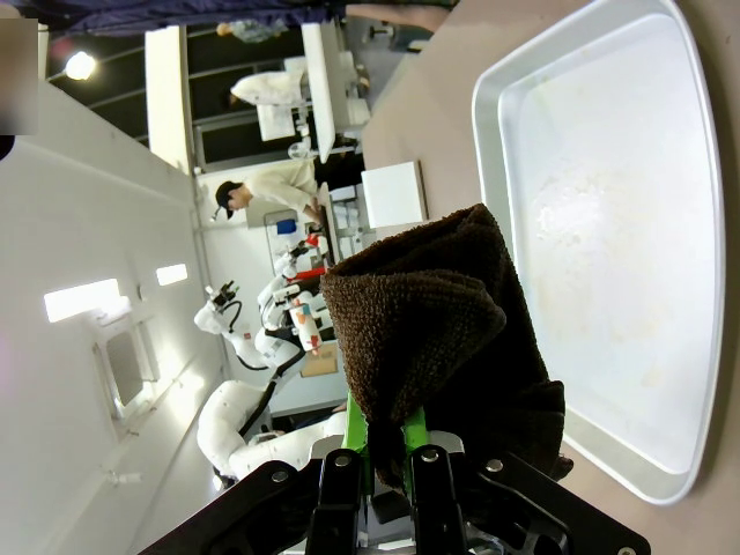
Please estimate how far pixel 412,35 lies from pixel 237,256.
(A) 7.58 metres
(B) 4.75 metres
Answer: B
the camera and pixel 412,35 less than 1 metre apart?
(A) No
(B) Yes
Answer: A
the camera and pixel 648,35 more than 0.08 metres apart?
(A) Yes
(B) No
Answer: A
Depth reading at pixel 237,256?
(A) 1.93 metres
(B) 1.09 metres
(C) 6.14 metres
(D) 3.45 metres
Answer: C
what depth is pixel 169,301 at
(A) 6.62 metres
(B) 2.89 metres
(C) 4.37 metres
(D) 10.03 metres
Answer: C
Can you tell how much farther the camera is from pixel 282,39 than from pixel 79,158?
(A) 1.24 metres
(B) 3.16 metres
(C) 1.98 metres
Answer: B
What distance is there between pixel 282,39 and pixel 79,158?
(A) 2.90 metres
(B) 1.92 metres
(C) 4.39 metres
Answer: C
Find the distance between pixel 586,245 and the camera.
(A) 0.48 metres
(B) 0.23 metres
(C) 0.16 metres
(D) 0.33 metres
Answer: D
